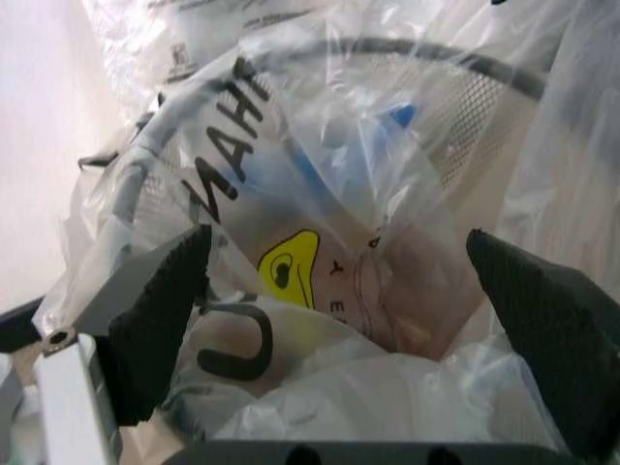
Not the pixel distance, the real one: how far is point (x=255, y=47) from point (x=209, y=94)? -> Roughly 4.3 cm.
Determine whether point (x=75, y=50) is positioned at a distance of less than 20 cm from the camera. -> nope
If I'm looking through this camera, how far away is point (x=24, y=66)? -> It's about 33.2 cm away.
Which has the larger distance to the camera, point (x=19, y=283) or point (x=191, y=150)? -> Looks like point (x=19, y=283).
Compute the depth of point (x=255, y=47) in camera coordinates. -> Somewhere near 22.6 cm.
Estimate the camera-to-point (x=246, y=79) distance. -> 22.4 cm.
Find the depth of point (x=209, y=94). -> 21.4 cm from the camera.
